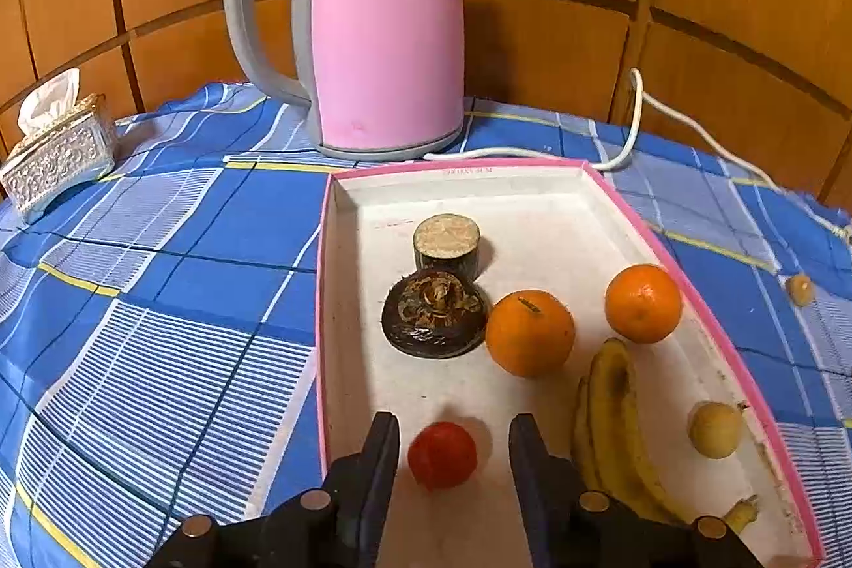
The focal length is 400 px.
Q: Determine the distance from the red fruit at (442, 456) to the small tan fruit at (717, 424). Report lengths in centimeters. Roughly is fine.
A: 12 cm
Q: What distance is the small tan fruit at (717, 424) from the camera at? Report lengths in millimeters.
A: 148 mm
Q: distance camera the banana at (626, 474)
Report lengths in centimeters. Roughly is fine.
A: 13 cm
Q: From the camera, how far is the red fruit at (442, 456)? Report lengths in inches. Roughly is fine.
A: 5 in
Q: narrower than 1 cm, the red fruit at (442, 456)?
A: no
